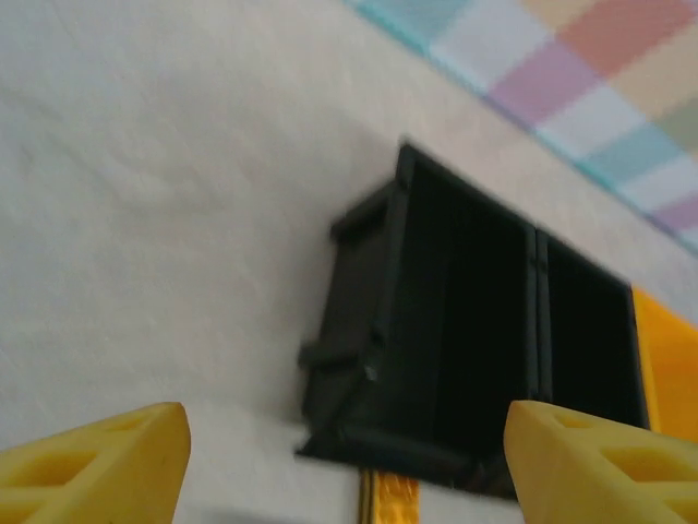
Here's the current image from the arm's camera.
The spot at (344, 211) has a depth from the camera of 315 millimeters.
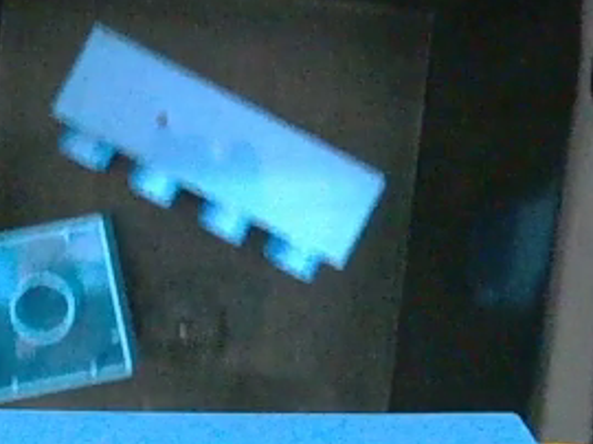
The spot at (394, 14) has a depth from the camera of 198 millimeters.
